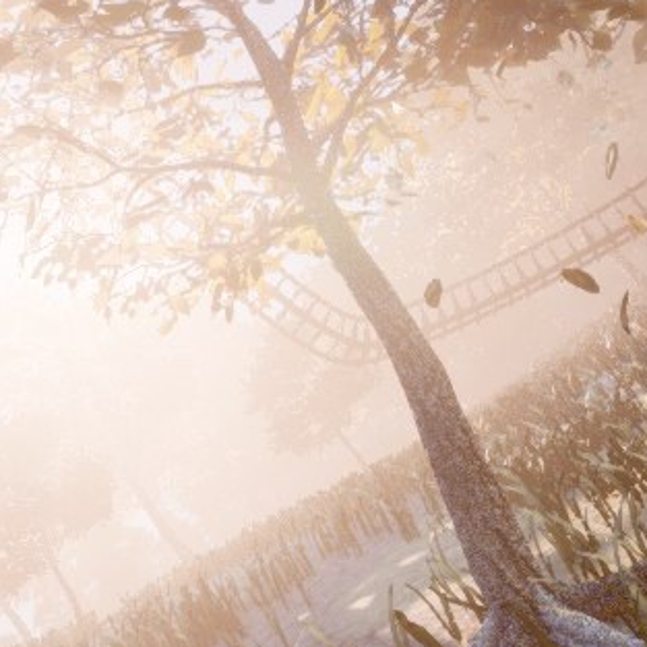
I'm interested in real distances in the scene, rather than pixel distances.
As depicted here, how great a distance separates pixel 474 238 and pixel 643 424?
39.6m

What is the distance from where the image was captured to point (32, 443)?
34643mm

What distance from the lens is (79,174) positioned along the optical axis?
1125 cm

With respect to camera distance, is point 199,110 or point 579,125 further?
point 579,125

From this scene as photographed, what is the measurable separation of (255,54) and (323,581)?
11.2 m

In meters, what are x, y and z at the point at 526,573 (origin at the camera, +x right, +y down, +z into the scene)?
(1.71, 2.19, 6.76)

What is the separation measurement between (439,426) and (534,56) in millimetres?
6879

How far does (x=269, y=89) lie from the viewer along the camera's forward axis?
814 cm

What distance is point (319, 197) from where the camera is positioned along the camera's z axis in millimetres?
8191

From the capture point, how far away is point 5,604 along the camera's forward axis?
43.9 meters

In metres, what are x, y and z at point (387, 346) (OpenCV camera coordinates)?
(0.63, 0.21, 7.63)

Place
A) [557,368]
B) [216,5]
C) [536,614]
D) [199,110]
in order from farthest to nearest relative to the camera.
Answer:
1. [557,368]
2. [199,110]
3. [216,5]
4. [536,614]

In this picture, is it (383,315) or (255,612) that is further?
(255,612)

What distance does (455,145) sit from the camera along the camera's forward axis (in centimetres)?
5347

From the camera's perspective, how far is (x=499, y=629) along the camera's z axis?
6.73 meters

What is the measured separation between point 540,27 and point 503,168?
133 feet

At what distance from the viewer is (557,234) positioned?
34906mm

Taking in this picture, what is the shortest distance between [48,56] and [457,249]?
5000 cm

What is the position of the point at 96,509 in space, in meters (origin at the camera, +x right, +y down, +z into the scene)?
(-12.53, 10.02, 35.62)

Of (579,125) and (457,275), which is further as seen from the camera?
(457,275)

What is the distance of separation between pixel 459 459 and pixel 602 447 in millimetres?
8590

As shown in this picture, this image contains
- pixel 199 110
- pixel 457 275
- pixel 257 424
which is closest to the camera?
pixel 199 110

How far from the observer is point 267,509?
6868cm
